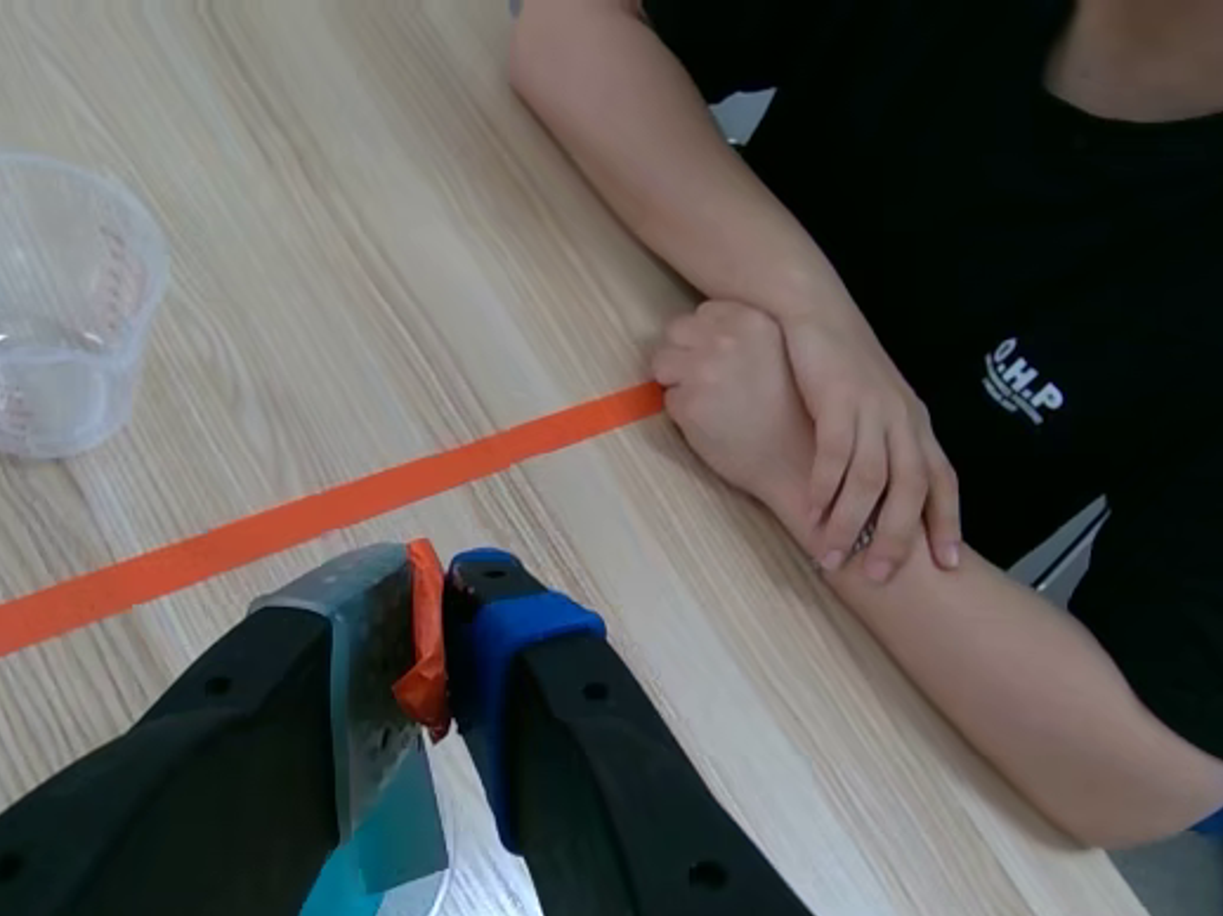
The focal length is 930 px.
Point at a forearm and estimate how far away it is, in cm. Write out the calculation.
Pixel: (591, 69)
Edge pixels: (617, 210), (716, 129)
Apparent size = sqrt((716 - 617)**2 + (210 - 129)**2) = 128 px
Real size ~ 7.1 cm
Distance = focal length * real size / apparent size = 930 * 7.1 / 128 = 51.6 cm
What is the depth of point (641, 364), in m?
0.54
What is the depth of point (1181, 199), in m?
0.43
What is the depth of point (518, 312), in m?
0.52
